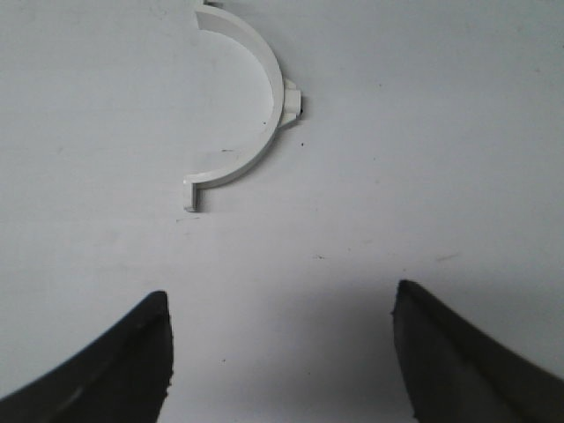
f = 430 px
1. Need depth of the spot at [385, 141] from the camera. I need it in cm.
30.4
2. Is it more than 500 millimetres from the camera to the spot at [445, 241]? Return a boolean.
False
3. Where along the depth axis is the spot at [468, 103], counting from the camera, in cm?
31.3
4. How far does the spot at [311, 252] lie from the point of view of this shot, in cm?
28.8
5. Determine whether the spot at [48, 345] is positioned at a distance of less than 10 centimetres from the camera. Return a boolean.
False
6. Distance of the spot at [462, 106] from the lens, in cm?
31.2
